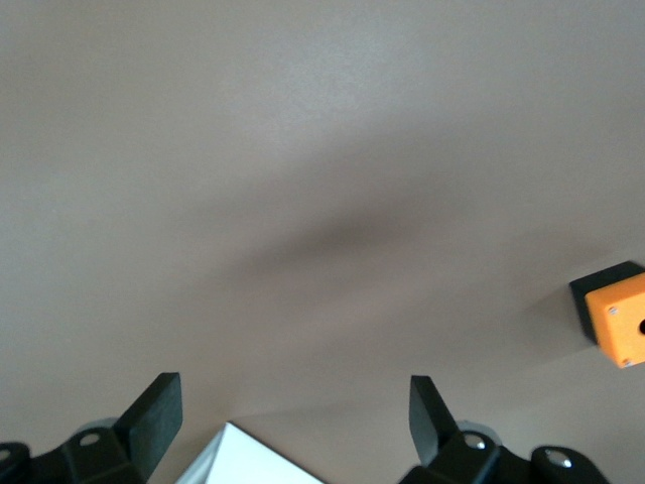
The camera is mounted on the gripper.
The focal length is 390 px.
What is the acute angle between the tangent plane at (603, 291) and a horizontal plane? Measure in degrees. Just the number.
84

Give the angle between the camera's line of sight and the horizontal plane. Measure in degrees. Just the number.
72

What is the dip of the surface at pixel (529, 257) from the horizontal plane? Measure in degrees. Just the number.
0

